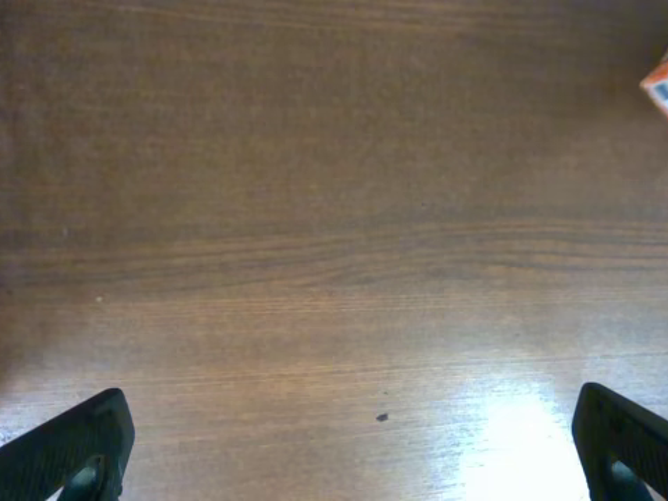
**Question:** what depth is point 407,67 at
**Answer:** Roughly 31 cm

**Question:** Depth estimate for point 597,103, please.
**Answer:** Roughly 32 cm

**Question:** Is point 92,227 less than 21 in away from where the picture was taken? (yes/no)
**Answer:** Yes

